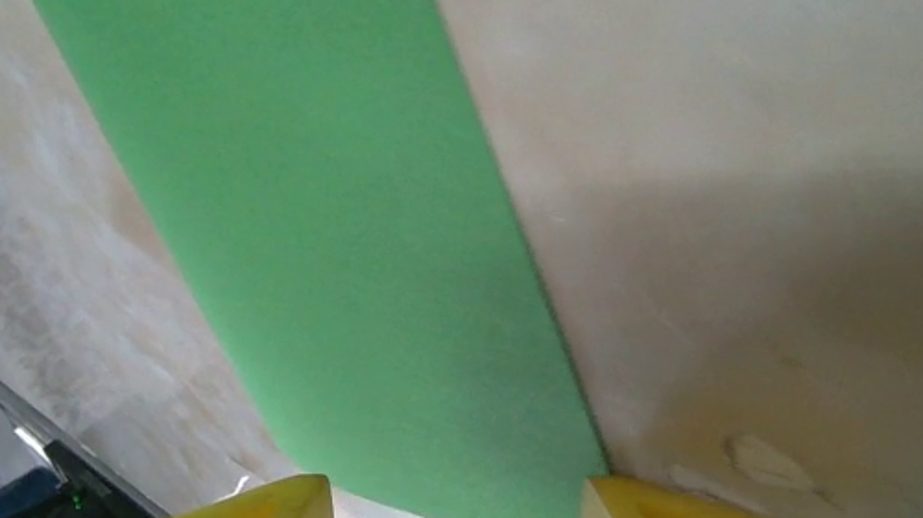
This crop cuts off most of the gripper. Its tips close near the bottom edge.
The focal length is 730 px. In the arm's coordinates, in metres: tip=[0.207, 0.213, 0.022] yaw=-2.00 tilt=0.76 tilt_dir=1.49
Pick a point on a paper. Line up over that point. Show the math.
Paper: pixel (287, 118)
Going straight down, the gripper lands at: (520, 444)
Gap right in the picture: about -0.042 m
Gap up in the picture: about 0.037 m
Picture right, in the arm's axes = (cos(yaw), sin(yaw)) = (cos(-2.00), sin(-2.00)) = (-0.416, -0.909)
Picture up, in the arm's axes = (-sin(yaw), cos(yaw)) = (0.909, -0.416)
Move = gap right * picture right + gap up * picture up = -0.042 * (-0.416, -0.909) + 0.037 * (0.909, -0.416) = (0.051, 0.023) m
New position = tip + move = (0.207, 0.213) + (0.051, 0.023) = (0.258, 0.236) m
Length of the move = sqrt(0.051^2 + 0.023^2) = 0.056 m
Lined up before moving (within 0.02 m)? 0.056 >= 0.02, so no
